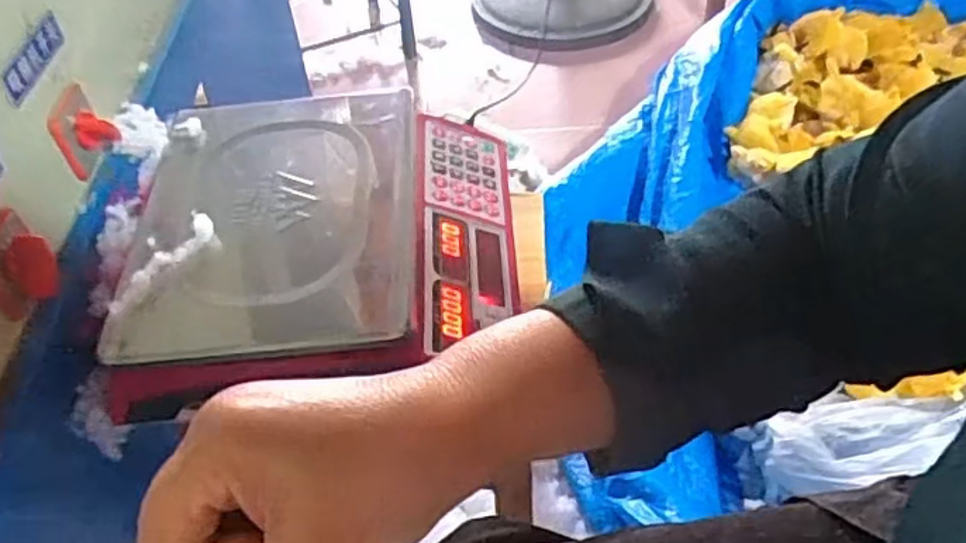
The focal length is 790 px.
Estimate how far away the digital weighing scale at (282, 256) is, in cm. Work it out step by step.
Edges: (109, 303), (519, 303)
Physical span ≈ 34.8 cm
Span in the image = 519 - 109 = 410 px
Distance from the camera = focal length · physical span / span in the image = 790 · 34.8 / 410 = 67.1 cm
